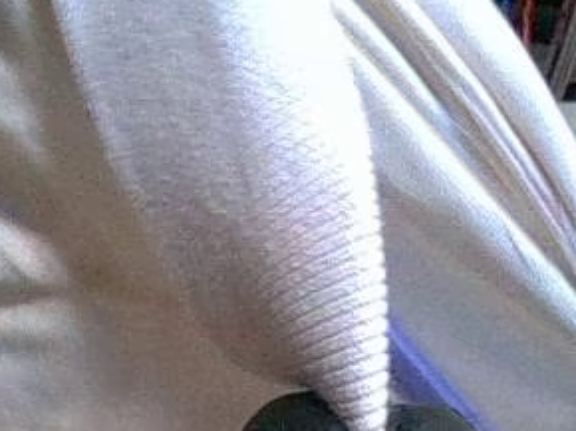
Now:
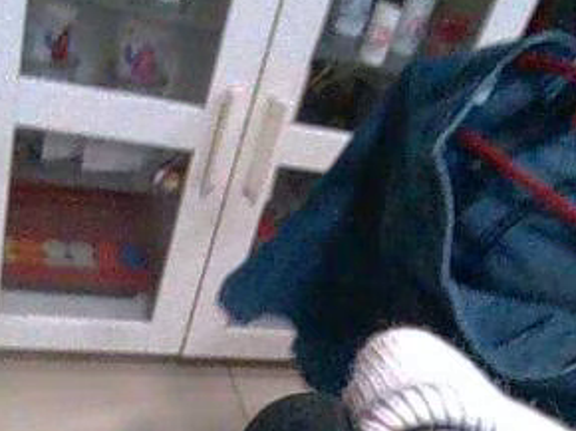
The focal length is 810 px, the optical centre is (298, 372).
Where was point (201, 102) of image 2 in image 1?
out of view
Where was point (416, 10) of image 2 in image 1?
hidden
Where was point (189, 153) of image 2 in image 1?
out of view
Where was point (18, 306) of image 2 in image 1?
out of view
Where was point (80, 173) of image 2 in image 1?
out of view
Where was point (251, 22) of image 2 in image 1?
out of view
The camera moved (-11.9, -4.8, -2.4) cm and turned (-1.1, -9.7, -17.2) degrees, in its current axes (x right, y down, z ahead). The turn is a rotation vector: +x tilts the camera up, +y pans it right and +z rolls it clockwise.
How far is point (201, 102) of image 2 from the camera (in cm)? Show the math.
Same point in image 1: out of view, so can't triangulate
Depth by eye ≈ 103.7 cm
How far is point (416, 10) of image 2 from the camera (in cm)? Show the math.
Same point in image 1: hidden, so can't triangulate
Depth by eye ≈ 113.6 cm
